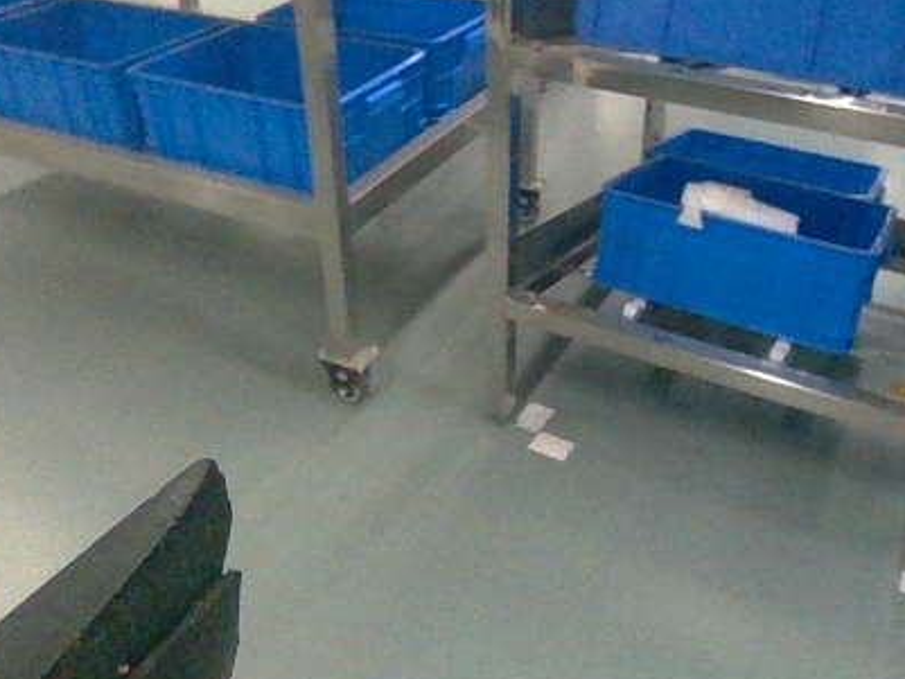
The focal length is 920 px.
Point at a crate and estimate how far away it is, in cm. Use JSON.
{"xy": [788, 287], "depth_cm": 134.9}
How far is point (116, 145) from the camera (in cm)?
164.2
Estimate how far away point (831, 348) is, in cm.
135.2
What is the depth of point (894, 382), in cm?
143.1
